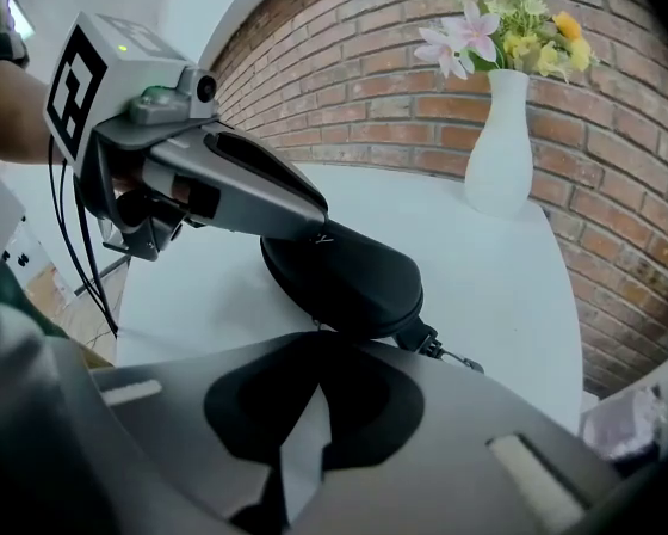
- Report the depth value at pixel (221, 225).
(a) 4 cm (b) 36 cm (c) 17 cm (d) 8 cm
- d
- Give the depth of pixel (464, 317) relative to the camera.
(a) 8 cm (b) 12 cm
- b
- How far is the strap clip at (447, 356) from me, looking through this camera?
(a) 19 cm (b) 12 cm
- b
- By how much does the camera's distance to pixel (469, 112) exceed its distance to pixel (195, 112)?
(a) 17 cm (b) 37 cm
- a
- Can you tell how far pixel (210, 233) is from the camera?
(a) 13 cm (b) 111 cm (c) 27 cm (d) 54 cm
- c
- Less than 40 cm from the camera: is that where pixel (416, 259) is?
(a) No (b) Yes
- b
- does pixel (236, 213) exceed 4 cm in distance from the camera
(a) No (b) Yes
- b
- How far from pixel (221, 225) is the strap clip at (447, 356)?
(a) 8 cm (b) 17 cm (c) 4 cm
- b
